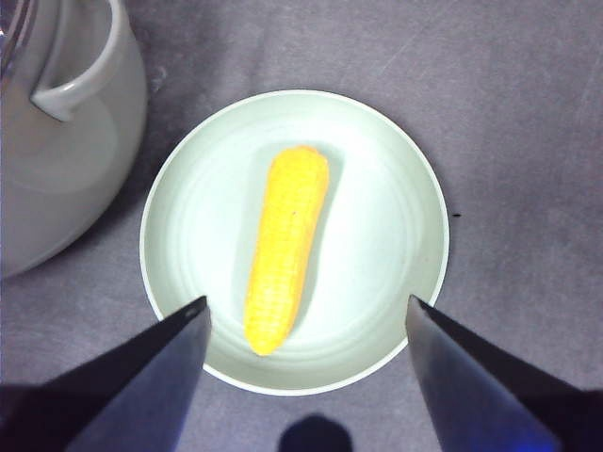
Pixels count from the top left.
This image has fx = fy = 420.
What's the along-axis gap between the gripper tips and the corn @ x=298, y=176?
144 mm

